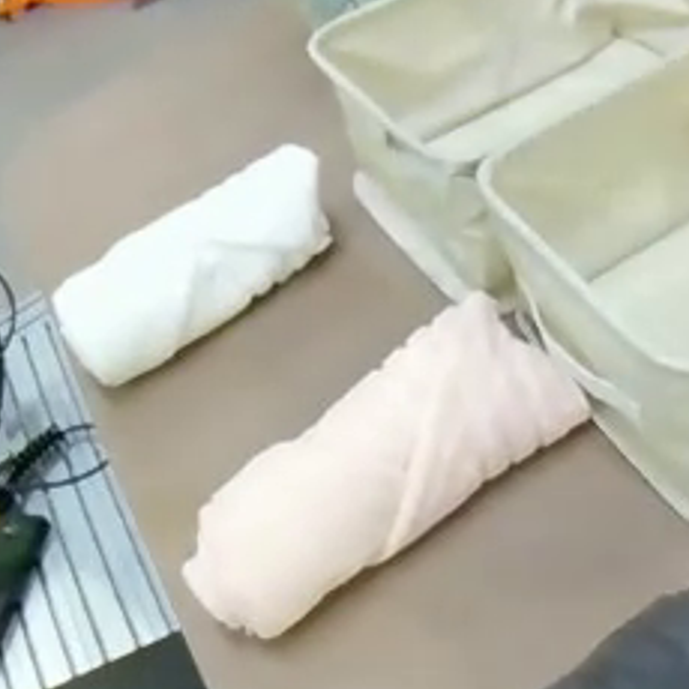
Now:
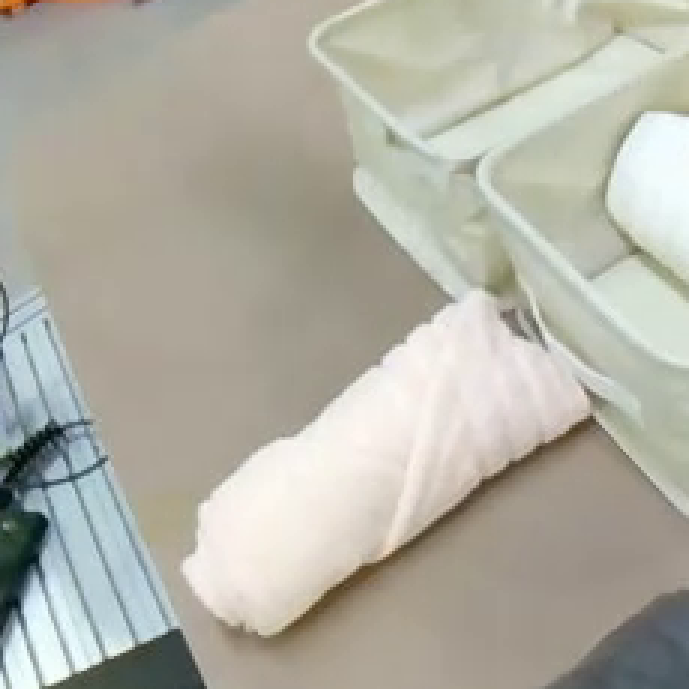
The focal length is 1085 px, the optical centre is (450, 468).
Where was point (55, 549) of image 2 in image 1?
[56, 552]
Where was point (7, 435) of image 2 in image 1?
[9, 439]
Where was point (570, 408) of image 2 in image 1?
[569, 411]
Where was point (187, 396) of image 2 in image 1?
[188, 400]
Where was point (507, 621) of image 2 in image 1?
[508, 623]
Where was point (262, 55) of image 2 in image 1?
[262, 59]
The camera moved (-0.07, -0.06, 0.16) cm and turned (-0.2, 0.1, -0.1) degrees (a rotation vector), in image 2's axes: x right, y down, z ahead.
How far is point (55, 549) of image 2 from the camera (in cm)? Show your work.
Same point in image 1: (56, 552)
Lens distortion: too large to triangulate
Depth by eye ≈ 90.5 cm
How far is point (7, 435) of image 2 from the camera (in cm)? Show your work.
Same point in image 1: (9, 439)
Lens distortion: too large to triangulate
Depth by eye ≈ 100.0 cm
